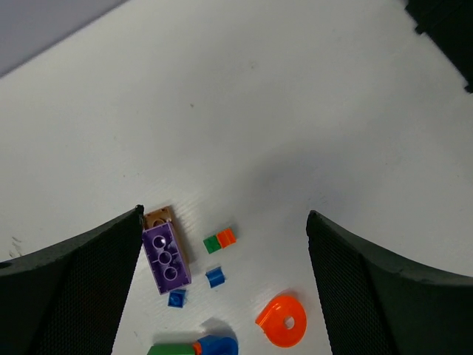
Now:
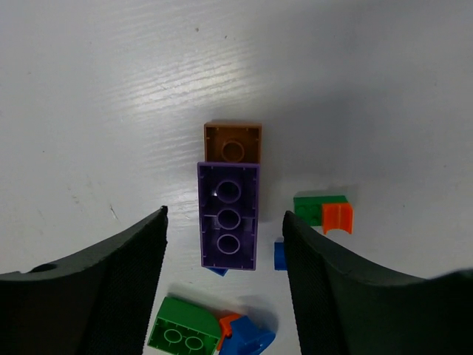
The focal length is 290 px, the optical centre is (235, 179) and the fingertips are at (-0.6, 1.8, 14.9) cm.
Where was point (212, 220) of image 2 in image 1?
[157, 263]
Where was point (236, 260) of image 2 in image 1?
[178, 281]
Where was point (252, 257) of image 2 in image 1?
[185, 275]
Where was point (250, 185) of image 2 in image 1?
[169, 235]
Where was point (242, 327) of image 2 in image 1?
[209, 339]
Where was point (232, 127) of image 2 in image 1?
[155, 212]
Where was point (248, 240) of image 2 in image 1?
[180, 265]
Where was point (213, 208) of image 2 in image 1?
[155, 255]
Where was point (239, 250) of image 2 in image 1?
[177, 274]
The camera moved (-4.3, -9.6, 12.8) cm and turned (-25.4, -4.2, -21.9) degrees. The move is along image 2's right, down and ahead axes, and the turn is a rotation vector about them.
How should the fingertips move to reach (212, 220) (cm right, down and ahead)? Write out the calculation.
In image 1: (157, 263)
Lens distortion: small
Without the rotation = (157, 263) rotated by (25.4, 4.2, 21.9) degrees = (179, 104)
Disparity in y = 104 - 220 = -116 px
Pixels from centre = 104 - 179 = -75 px
Depth = (focal length × move down - pixels from centre × move ahead) / disparity = (290 × (-9.6) - (-75) × 12.8) / (-116) = (-2784 - (-960)) / (-116) = -1824 / (-116) = 15.7 cm
Right of the camera = (x - centre x) × depth / focal length = (212 - 235) × 15.7 / 290 = -1.2 cm
Down from the camera = (y - centre y) × depth / focal length = (220 - 179) × 15.7 / 290 = 2.2 cm
From the fingertips = (right, down, depth) - fingertips = (-1.2, 2.2, 15.7) - (-0.6, 1.8, 14.9) = (-0.6, 0.4, 0.8) cm
Between the fingers? yes
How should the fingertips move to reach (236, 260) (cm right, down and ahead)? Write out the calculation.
In image 1: (178, 281)
Lens distortion: small
Without the rotation = (178, 281) rotated by (25.4, 4.2, 21.9) degrees = (193, 128)
Disparity in y = 128 - 260 = -132 px
Pixels from centre = 128 - 179 = -51 px
Depth = (focal length × move down - pixels from centre × move ahead) / disparity = (290 × (-9.6) - (-51) × 12.8) / (-132) = (-2784 - (-652.8)) / (-132) = -2131.2 / (-132) = 16.1 cm
Right of the camera = (x - centre x) × depth / focal length = (236 - 235) × 16.1 / 290 = 0.1 cm
Down from the camera = (y - centre y) × depth / focal length = (260 - 179) × 16.1 / 290 = 4.5 cm
From the fingertips = (right, down, depth) - fingertips = (0.1, 4.5, 16.1) - (-0.6, 1.8, 14.9) = (0.7, 2.7, 1.2) cm
Between the fingers? no
